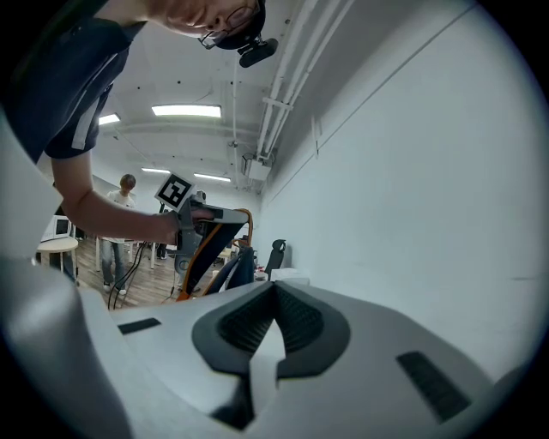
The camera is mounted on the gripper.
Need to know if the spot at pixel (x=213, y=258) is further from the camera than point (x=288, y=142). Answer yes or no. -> no
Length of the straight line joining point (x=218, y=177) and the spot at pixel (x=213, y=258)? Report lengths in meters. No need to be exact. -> 4.1 meters
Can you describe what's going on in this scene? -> A person wearing glasses and a dark short-sleeved top leans over in a bright, white-walled room, with a hand on a device that carries a patterned marker. Another person stands in the background near a table. Pipes and lit ceiling lights run overhead, and a dark gripper part fills the front of the view.
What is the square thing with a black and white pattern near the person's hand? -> A fiducial marker tag
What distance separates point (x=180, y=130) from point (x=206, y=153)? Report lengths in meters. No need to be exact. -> 1.1 meters
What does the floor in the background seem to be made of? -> Wood or wood-look planks
